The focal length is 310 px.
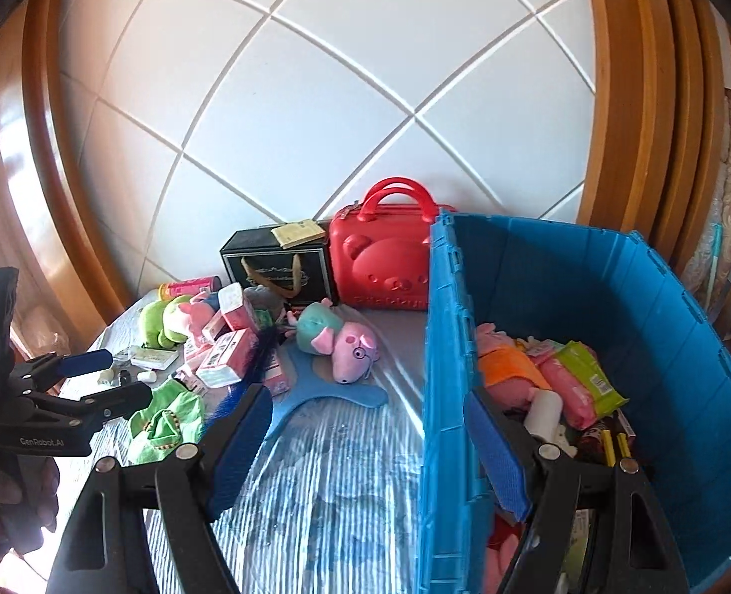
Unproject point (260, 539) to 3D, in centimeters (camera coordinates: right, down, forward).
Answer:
(-16.5, 37.6, 34.8)

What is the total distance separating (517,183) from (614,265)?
0.327m

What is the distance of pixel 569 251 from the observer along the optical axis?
18.38 inches

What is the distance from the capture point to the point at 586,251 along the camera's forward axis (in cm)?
45.9

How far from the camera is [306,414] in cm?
53.9

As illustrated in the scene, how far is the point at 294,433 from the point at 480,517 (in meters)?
0.437

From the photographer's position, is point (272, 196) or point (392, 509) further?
point (272, 196)

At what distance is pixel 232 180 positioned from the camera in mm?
712

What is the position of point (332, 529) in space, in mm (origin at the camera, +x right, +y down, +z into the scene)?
(-51, 351, 367)

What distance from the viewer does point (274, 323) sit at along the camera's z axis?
704 mm

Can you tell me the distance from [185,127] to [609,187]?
106.7cm

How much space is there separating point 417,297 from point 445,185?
0.286 m

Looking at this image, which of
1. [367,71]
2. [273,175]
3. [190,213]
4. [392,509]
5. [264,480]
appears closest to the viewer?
[392,509]

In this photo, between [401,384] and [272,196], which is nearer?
[401,384]

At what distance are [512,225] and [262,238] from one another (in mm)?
566

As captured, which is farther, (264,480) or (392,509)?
(264,480)

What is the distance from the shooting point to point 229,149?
0.660m

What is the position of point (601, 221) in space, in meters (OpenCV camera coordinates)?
(0.586, -0.196, 0.583)

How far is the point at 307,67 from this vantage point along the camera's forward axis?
1.763 ft

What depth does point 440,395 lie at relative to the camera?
0.235m

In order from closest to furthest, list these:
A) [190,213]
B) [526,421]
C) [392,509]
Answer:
[526,421]
[392,509]
[190,213]

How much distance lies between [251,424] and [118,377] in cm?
82.8

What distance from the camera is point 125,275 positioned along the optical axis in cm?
91.3
